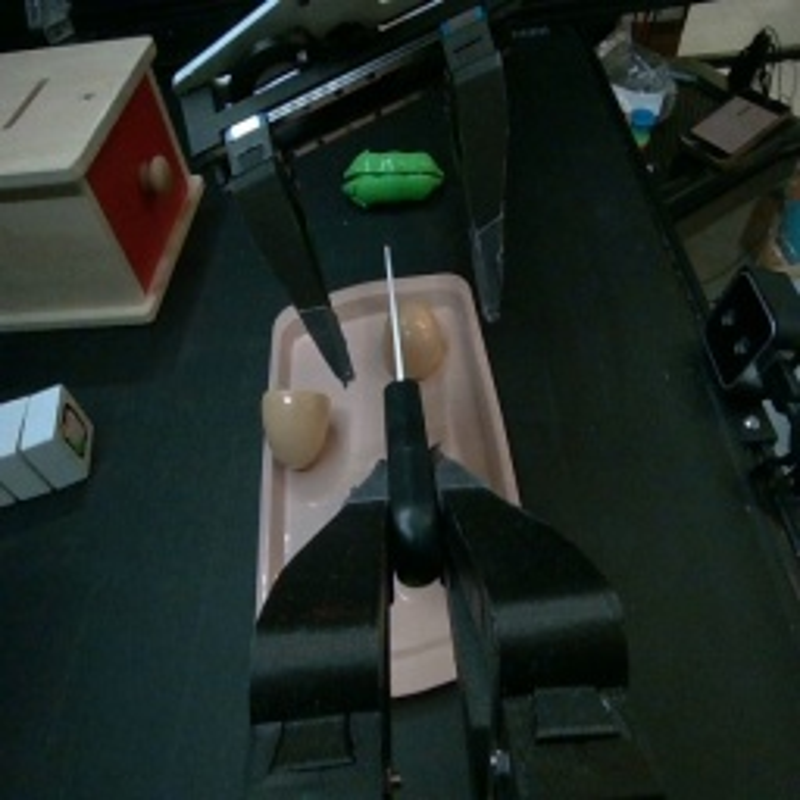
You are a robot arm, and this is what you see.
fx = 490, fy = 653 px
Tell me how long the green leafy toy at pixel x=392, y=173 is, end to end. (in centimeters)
~8.2 centimeters.
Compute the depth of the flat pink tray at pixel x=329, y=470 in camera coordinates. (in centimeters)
~30.6 centimeters.
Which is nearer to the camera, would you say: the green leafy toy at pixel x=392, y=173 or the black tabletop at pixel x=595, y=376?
The black tabletop.
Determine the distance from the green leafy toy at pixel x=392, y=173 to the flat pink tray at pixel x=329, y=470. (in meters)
~0.206 meters.
